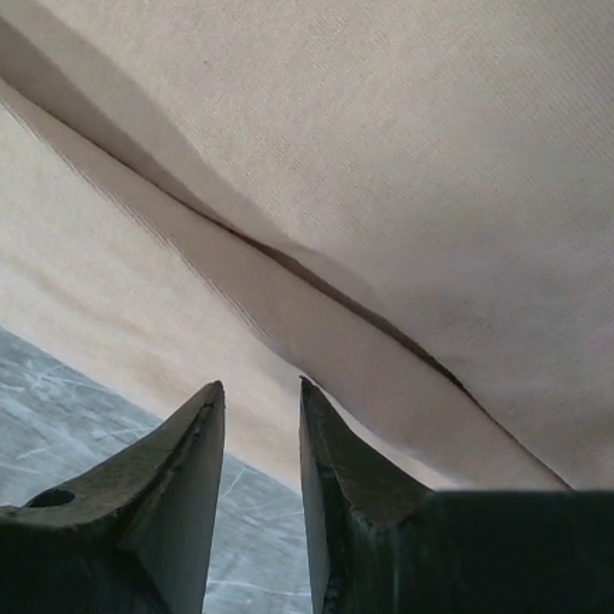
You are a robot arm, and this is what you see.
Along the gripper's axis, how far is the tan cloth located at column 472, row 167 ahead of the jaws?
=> Close to 1.6 centimeters.
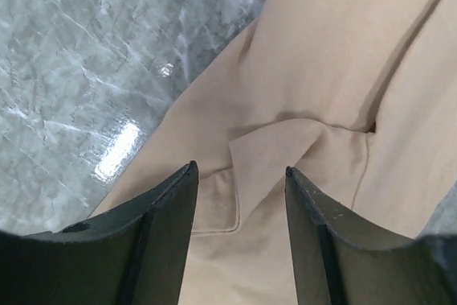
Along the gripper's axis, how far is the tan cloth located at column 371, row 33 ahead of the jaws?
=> Close to 11.0 centimeters.
